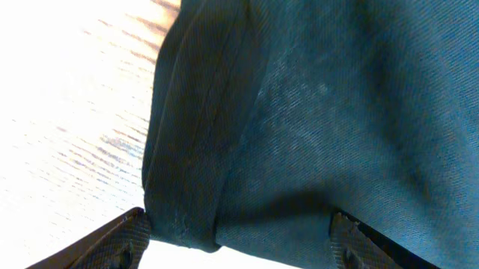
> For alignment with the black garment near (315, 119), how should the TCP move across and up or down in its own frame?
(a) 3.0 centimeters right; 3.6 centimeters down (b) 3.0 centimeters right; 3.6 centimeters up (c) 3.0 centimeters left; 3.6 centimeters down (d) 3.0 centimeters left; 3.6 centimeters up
b
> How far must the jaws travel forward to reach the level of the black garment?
1.7 centimeters.
